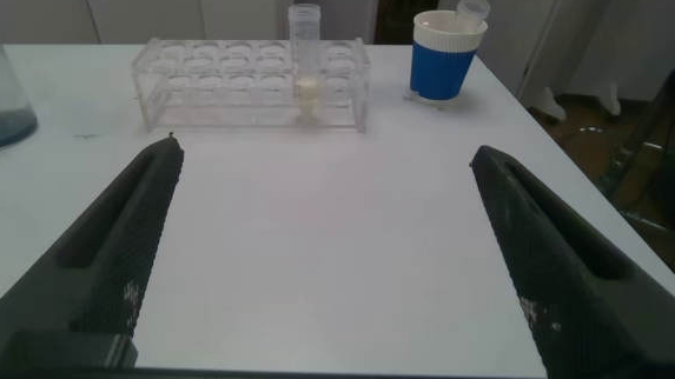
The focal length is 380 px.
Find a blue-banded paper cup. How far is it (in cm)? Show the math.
Position in the image: (443, 48)
Edge pixels: (445, 102), (451, 11)
Apparent size = sqrt((451 - 445)^2 + (102 - 11)^2) = 91 px
Physical size: about 10.6 cm
Depth = focal length * physical size / apparent size = 380 * 10.6 / 91 = 44.3 cm
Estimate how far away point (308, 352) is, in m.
0.232
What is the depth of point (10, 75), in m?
0.377
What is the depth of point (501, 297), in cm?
26.0
